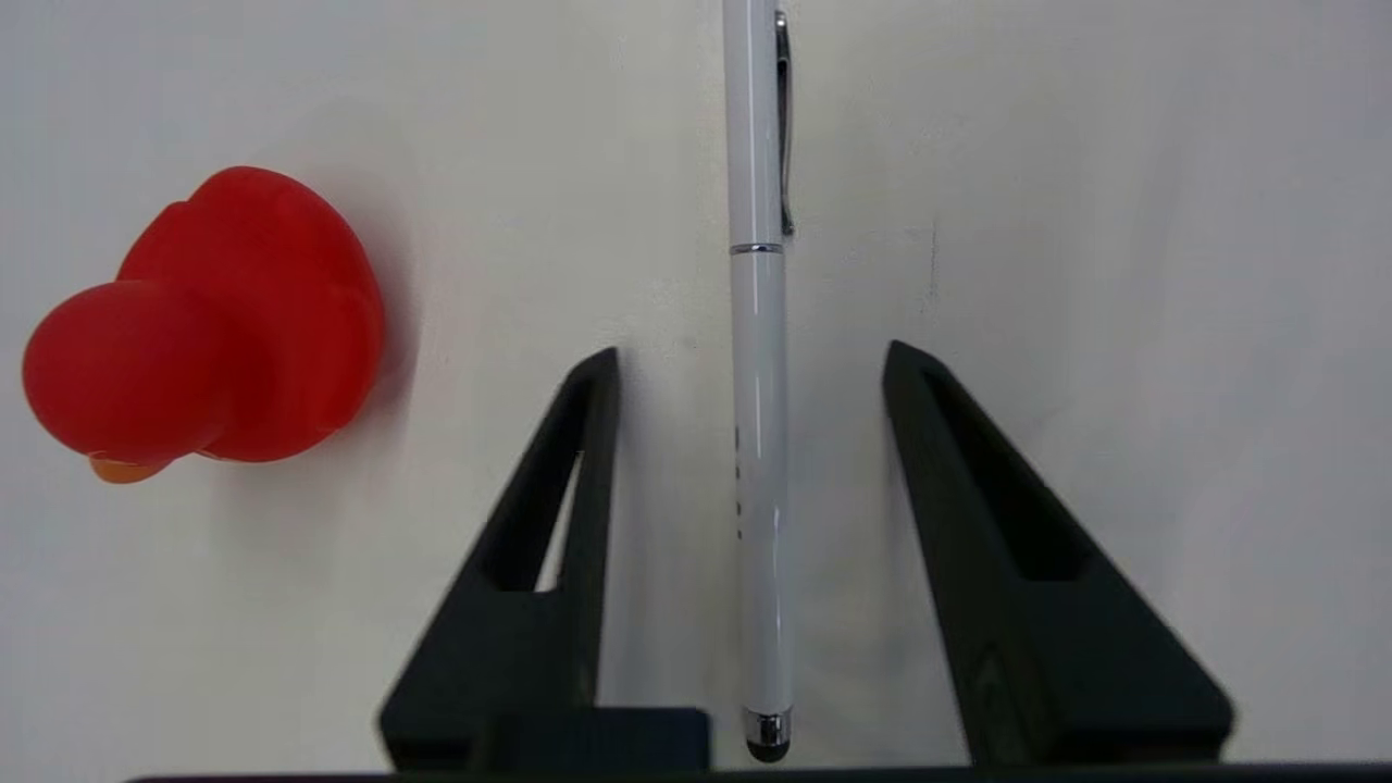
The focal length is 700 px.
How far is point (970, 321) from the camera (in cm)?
12.6
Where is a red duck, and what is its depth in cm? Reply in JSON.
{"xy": [208, 327], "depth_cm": 10.6}
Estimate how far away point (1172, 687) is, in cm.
7.3
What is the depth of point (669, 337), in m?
0.13
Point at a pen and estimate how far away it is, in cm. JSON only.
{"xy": [759, 435], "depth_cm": 12.8}
